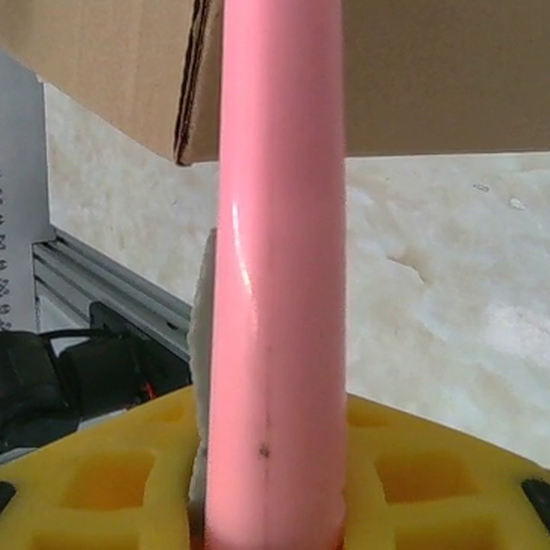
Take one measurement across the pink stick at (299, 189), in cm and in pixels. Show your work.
True span ≈ 1.3 cm
Edges: (220, 187), (343, 191)
Apparent span = sqrt((343 - 220)^2 + (191 - 187)^2) = 123 px
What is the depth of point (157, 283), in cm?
49.4
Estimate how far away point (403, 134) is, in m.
0.136
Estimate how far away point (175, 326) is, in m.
0.504
